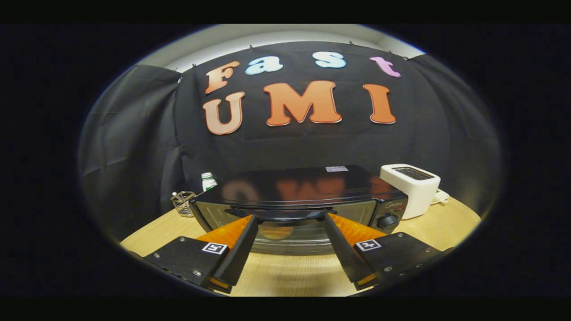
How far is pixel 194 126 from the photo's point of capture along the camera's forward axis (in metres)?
0.808

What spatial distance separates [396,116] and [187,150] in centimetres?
136.9

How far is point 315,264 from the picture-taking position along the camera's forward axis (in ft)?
0.786

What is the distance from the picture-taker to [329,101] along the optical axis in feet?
2.114

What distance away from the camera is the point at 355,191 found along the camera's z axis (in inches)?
8.78

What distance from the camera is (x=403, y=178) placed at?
32.1cm

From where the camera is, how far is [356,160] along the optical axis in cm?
69.7

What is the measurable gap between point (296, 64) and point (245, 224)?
871mm

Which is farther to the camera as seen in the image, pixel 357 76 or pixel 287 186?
pixel 357 76

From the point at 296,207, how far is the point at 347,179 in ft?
0.503

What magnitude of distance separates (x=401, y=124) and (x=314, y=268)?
33.33 inches

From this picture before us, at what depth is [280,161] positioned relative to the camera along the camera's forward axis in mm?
772

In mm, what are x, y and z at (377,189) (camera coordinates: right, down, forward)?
(153, 46, 220)

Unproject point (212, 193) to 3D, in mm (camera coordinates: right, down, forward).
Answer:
(-157, 63, 264)

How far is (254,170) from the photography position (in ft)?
2.671

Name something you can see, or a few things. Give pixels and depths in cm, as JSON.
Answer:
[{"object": "white toaster", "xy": [412, 187], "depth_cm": 29.6}, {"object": "toaster oven", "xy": [299, 200], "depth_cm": 21.5}]

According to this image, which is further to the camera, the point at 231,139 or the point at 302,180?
the point at 231,139

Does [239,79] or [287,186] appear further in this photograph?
[239,79]
